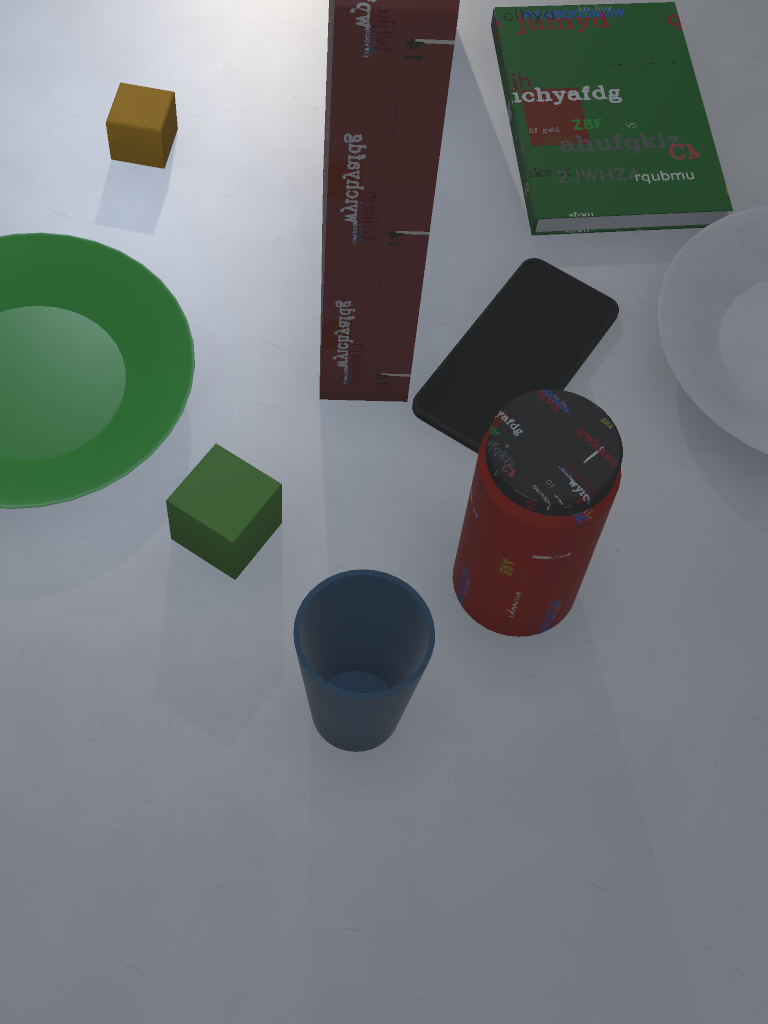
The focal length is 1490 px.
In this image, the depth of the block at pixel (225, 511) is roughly 80.7 cm.
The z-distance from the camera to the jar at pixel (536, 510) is 70.8 cm.
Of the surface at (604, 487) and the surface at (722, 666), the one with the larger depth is the surface at (722, 666).
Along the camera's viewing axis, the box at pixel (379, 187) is 73.4 cm out.
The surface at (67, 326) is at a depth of 91.0 cm.
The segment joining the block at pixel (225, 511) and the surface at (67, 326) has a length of 18.6 cm.
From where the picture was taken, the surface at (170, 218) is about 96.0 cm away.
